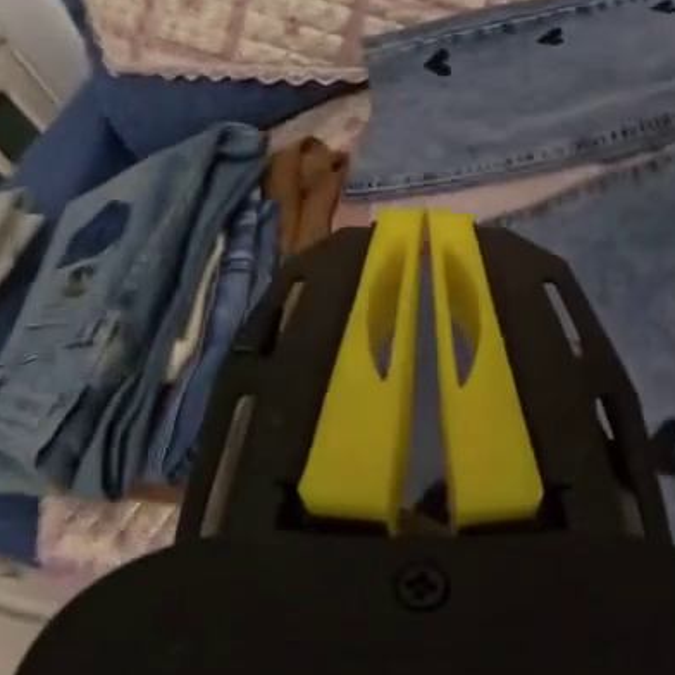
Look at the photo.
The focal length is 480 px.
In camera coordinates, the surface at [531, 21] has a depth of 527 mm.
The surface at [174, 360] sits 465 mm from the camera.
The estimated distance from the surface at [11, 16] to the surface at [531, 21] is 1330 mm.
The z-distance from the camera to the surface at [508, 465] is 70 mm.
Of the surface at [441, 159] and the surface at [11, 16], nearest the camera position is the surface at [441, 159].
